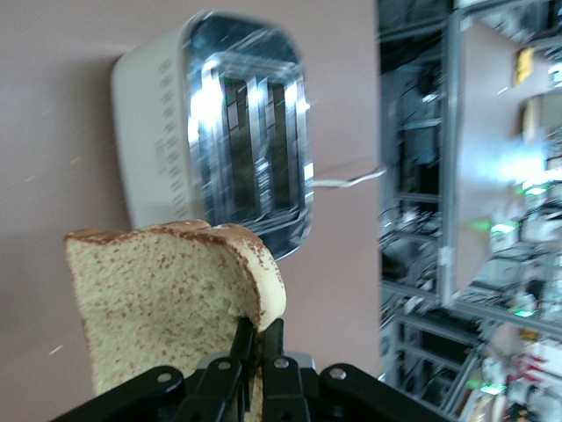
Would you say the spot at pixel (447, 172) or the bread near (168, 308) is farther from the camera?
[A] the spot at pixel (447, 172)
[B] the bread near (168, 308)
[A] the spot at pixel (447, 172)
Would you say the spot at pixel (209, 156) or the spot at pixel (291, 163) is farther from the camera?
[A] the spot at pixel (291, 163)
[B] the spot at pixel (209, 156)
[A] the spot at pixel (291, 163)
